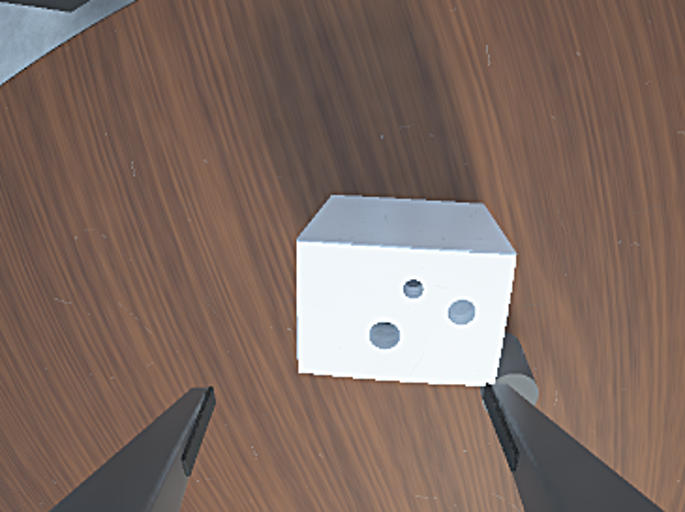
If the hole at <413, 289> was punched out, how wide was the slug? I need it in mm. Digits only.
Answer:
7
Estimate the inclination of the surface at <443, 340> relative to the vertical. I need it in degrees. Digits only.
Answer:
90
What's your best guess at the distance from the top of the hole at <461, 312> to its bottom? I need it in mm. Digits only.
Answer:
8
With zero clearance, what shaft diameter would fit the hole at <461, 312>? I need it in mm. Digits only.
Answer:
9
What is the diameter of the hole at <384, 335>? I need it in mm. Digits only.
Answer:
11
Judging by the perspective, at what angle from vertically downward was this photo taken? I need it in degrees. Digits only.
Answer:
20
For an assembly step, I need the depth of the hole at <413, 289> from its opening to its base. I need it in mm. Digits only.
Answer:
10
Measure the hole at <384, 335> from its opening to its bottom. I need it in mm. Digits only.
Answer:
19
